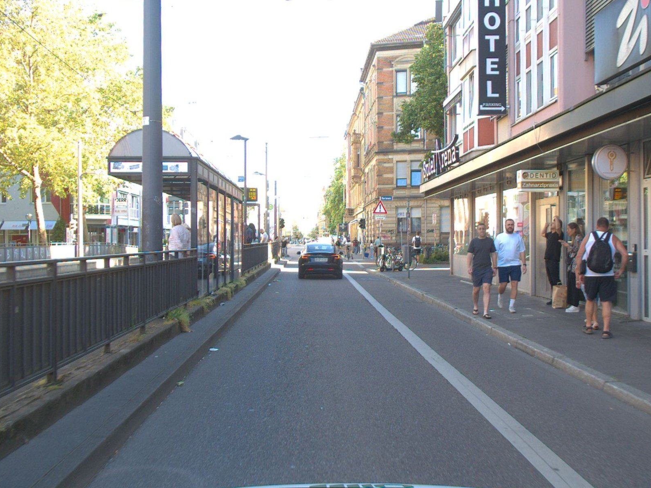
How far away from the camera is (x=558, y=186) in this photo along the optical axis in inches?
574

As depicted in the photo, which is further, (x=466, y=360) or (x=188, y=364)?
(x=466, y=360)

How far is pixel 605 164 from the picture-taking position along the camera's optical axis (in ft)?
37.3

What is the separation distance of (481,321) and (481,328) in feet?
0.54

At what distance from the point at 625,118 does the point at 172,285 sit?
23.6 feet

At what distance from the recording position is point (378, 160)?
55368 millimetres

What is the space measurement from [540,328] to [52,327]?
8.33 metres

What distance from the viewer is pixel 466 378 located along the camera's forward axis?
7.58m

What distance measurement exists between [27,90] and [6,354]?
41.8m

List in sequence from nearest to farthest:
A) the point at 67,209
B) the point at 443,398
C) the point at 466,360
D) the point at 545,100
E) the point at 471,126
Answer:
the point at 443,398, the point at 466,360, the point at 545,100, the point at 471,126, the point at 67,209

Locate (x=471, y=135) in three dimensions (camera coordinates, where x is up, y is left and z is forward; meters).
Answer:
(3.35, -4.73, 21.27)

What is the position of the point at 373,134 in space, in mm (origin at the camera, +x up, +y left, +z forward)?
(9341, -4308, 58598)

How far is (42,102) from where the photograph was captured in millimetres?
42347

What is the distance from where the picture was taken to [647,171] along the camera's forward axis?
11.2 meters

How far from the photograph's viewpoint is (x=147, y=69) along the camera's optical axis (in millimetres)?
9609

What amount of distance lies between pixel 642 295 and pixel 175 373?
8228 mm

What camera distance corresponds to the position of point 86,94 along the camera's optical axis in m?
41.8

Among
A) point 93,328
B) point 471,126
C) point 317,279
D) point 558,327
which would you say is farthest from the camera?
point 317,279

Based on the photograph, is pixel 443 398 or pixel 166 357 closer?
pixel 443 398

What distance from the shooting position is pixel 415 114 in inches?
1612

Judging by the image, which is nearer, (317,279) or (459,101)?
(459,101)

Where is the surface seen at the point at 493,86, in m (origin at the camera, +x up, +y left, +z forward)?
(3.70, -4.14, 16.20)

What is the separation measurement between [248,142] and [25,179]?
38.6 metres
